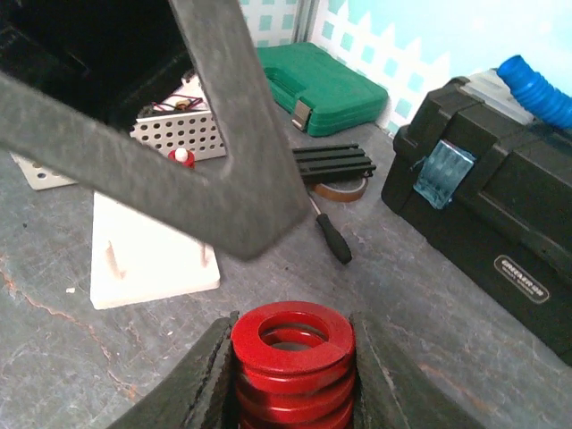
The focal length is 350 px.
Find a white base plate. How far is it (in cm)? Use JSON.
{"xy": [144, 261], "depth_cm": 35.2}
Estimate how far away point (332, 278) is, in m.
0.395
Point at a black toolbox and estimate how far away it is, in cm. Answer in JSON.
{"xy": [479, 180], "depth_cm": 36.2}
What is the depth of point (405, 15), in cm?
58.0
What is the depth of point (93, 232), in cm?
36.5
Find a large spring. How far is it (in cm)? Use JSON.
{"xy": [297, 386], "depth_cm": 7.3}
